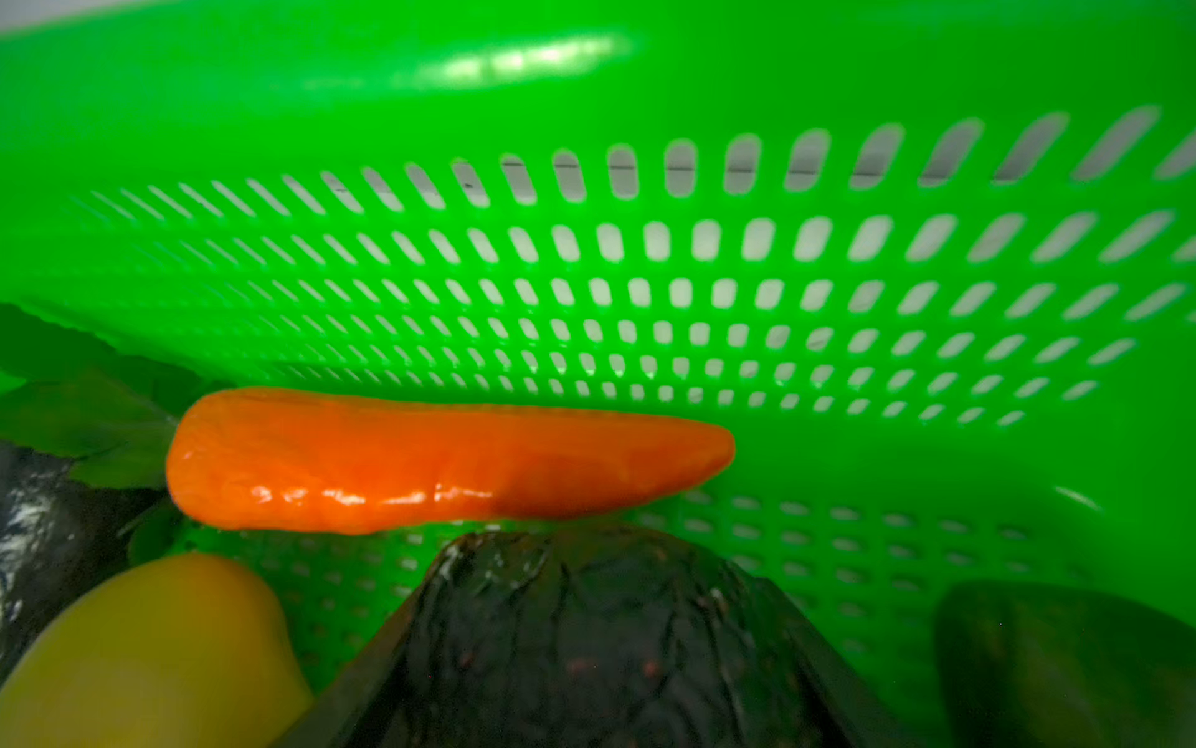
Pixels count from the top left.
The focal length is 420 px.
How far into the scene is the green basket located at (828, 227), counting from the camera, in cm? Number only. 6.0
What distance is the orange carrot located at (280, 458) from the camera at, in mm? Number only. 97
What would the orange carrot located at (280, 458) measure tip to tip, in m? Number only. 0.129
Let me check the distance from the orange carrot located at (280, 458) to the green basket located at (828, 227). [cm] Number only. 11.9
